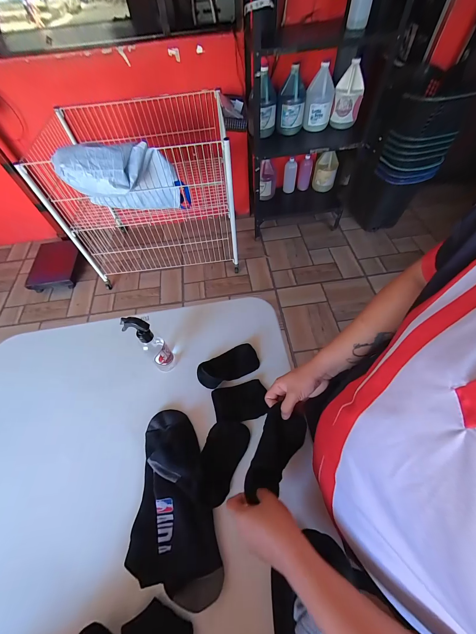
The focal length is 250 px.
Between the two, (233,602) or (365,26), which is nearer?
(233,602)

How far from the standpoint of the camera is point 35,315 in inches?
63.21

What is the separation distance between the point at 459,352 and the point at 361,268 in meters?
1.618

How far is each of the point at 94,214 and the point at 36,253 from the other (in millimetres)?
1039

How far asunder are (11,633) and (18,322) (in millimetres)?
1605

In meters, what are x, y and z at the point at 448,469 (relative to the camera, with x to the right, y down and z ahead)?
(0.141, 0.102, 0.166)

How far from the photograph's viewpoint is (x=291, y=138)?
55.55 inches

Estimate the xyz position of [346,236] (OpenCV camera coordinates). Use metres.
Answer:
(0.789, -0.588, 1.808)

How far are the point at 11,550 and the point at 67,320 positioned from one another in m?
1.263

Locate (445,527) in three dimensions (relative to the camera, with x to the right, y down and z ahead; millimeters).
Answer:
(136, 138, 162)

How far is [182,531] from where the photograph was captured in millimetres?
420

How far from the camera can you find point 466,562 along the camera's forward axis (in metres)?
0.150

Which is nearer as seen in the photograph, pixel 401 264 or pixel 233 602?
pixel 233 602

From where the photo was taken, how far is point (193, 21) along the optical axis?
4.581 feet

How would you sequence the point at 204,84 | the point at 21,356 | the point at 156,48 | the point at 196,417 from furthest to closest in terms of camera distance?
the point at 204,84, the point at 156,48, the point at 21,356, the point at 196,417

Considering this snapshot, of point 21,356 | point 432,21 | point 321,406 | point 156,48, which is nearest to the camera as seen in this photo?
point 321,406

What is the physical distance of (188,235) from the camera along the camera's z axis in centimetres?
180.2

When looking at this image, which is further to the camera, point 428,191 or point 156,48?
point 428,191

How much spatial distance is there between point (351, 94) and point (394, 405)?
167.7 centimetres

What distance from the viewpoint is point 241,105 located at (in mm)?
1238

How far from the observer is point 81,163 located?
942 mm

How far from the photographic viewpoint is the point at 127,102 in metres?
1.335

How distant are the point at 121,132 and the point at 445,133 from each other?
175.9cm
